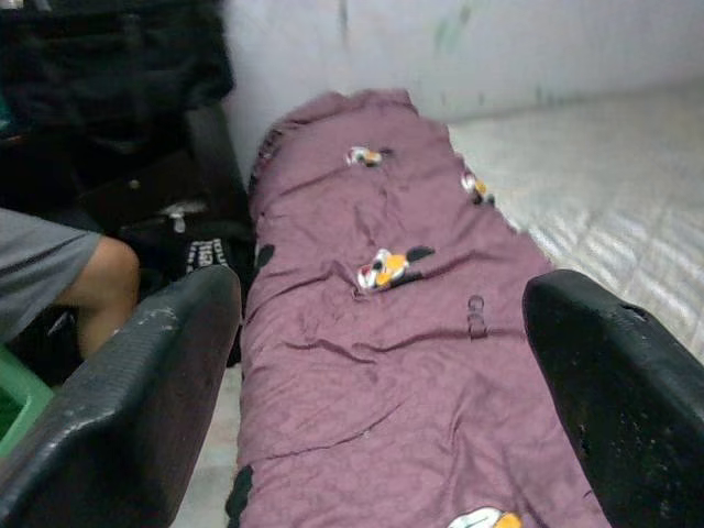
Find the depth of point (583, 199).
Somewhere near 0.879 m.
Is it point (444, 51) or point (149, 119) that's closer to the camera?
That's point (149, 119).
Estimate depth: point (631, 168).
Estimated at 0.957 m.
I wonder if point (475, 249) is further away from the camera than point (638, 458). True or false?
True.
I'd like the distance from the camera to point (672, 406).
Close to 0.057 m.
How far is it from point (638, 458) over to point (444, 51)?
Close to 1.389 m.
